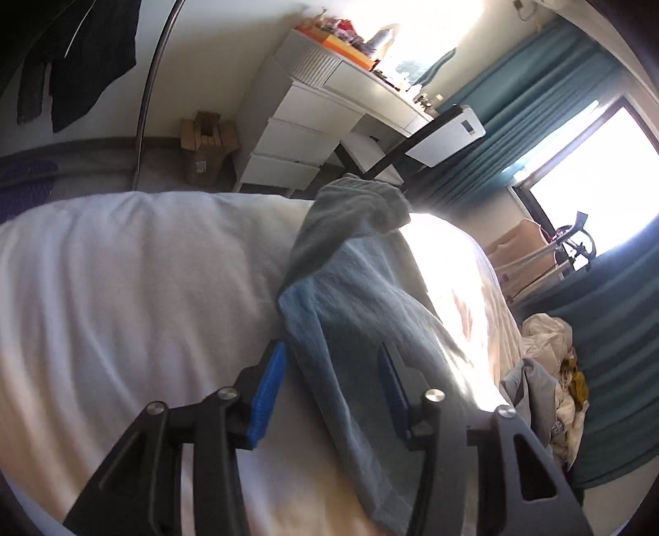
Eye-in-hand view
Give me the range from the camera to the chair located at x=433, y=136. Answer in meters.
Approximately 0.804 m.
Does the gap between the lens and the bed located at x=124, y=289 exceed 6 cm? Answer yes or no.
Yes.
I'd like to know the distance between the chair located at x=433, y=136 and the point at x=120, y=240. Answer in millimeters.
Approximately 1019 mm.
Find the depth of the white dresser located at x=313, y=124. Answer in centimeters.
Approximately 81.2 cm.
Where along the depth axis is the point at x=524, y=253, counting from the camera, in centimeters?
Approximately 105.2 cm.
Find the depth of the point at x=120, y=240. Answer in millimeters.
Approximately 123 mm.
